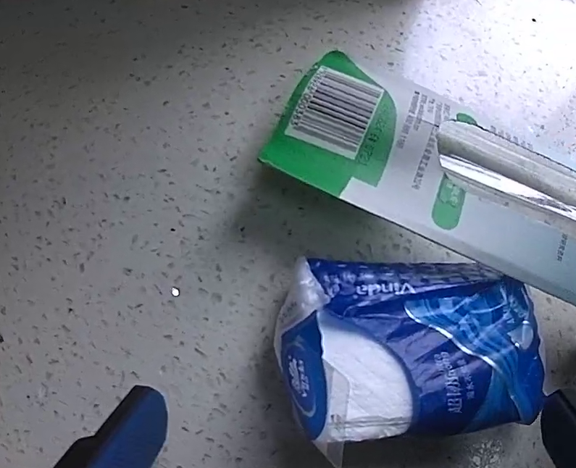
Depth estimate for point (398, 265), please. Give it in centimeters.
I'd say 13.6 centimeters.
